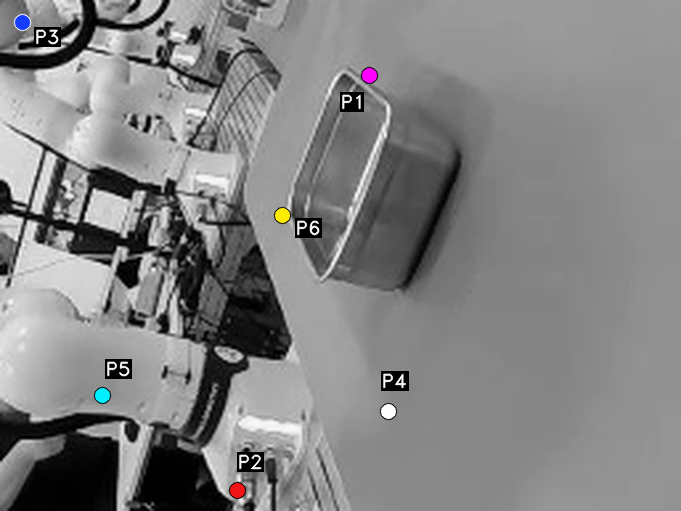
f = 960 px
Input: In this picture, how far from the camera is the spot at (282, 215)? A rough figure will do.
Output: Approx. 102 centimetres.
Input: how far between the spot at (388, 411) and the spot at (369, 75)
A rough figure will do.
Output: Approx. 37 centimetres.
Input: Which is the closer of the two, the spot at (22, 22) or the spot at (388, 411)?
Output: The spot at (388, 411).
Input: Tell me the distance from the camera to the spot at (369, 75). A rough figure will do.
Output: Approx. 87 centimetres.
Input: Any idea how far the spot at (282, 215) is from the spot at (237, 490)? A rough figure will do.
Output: Approx. 36 centimetres.
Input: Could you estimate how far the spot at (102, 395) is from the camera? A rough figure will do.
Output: Approx. 109 centimetres.
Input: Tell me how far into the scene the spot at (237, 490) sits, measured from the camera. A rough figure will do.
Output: Approx. 115 centimetres.
